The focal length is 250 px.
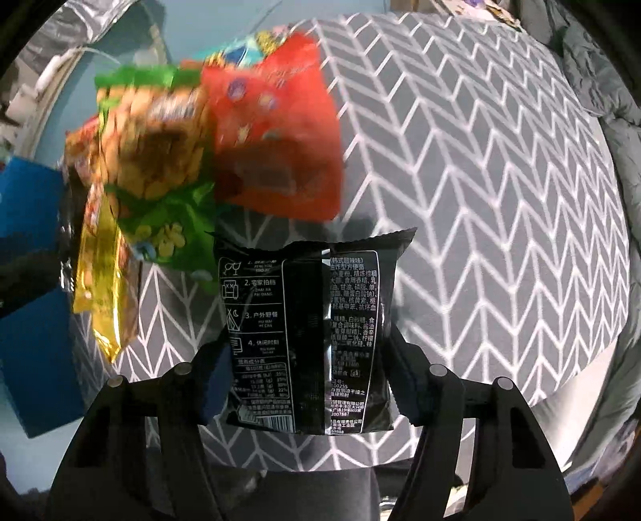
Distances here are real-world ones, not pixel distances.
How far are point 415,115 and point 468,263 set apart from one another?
0.091 metres

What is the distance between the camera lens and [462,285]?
4.23 inches

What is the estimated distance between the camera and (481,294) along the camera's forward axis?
10.5 centimetres

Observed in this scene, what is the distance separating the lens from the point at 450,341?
0.106 m

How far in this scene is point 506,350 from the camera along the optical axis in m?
0.099

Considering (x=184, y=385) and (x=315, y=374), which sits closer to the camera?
(x=184, y=385)

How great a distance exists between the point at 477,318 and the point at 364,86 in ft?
0.495

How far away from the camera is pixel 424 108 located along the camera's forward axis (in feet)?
0.389

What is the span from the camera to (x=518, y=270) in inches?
4.03

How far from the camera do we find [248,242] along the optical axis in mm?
126

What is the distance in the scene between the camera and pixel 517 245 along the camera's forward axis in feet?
0.340

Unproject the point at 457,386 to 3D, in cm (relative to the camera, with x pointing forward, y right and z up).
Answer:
(6.1, 4.7, -4.1)

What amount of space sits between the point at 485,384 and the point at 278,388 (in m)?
0.082

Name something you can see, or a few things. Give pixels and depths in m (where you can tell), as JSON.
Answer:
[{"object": "black packet", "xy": [311, 333], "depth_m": 0.089}, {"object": "red bag", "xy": [281, 140]}]

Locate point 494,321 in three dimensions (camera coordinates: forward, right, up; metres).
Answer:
(0.102, 0.099, -0.033)

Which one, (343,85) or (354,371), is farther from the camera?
(343,85)
